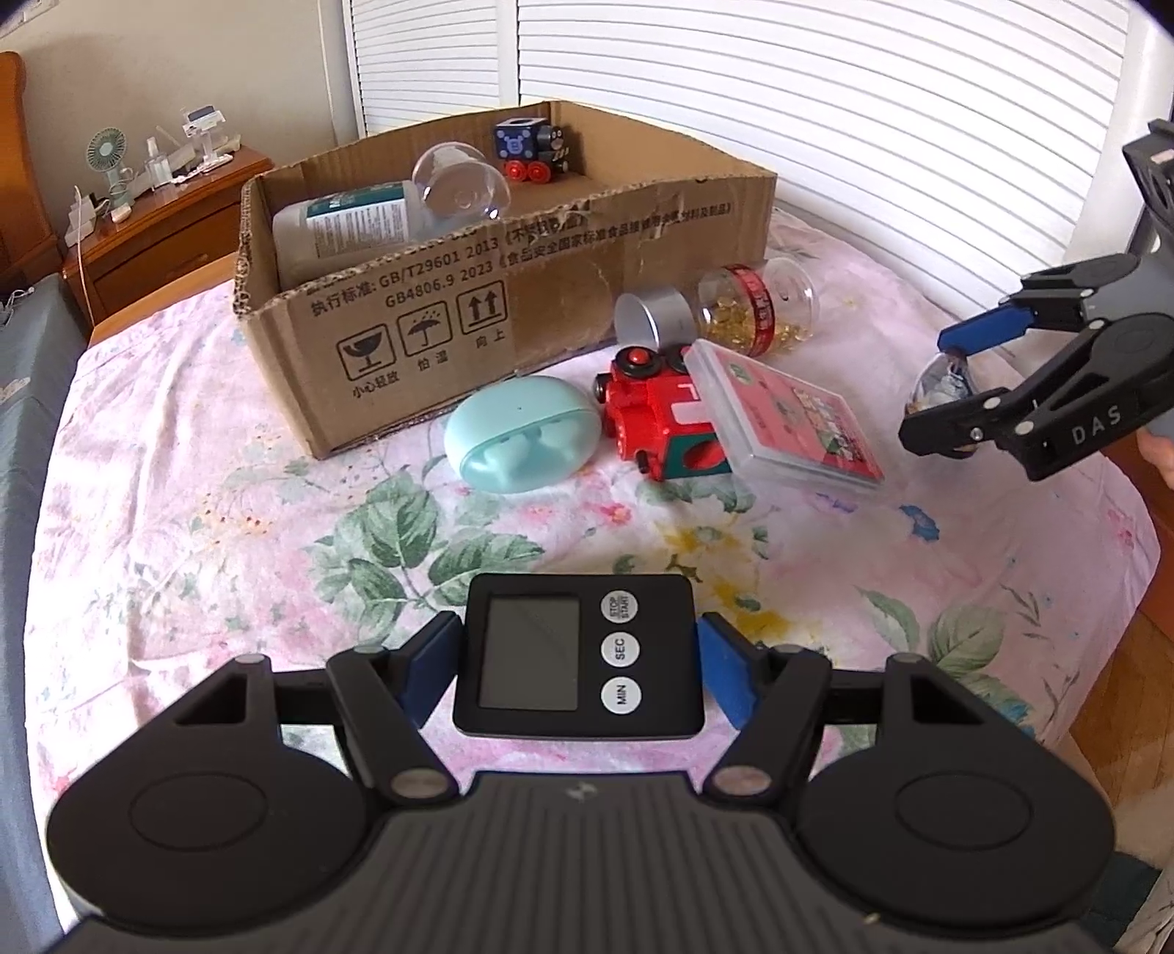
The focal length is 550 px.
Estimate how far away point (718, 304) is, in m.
0.221
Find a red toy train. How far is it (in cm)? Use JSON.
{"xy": [654, 415], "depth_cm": 20.0}
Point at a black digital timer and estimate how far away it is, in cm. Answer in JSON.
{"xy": [560, 657], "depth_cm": 14.5}
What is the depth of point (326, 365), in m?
0.183
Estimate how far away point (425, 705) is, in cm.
11.4
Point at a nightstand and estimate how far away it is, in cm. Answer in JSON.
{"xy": [177, 230], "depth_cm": 74.3}
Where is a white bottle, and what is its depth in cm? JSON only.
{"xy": [454, 190], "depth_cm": 26.2}
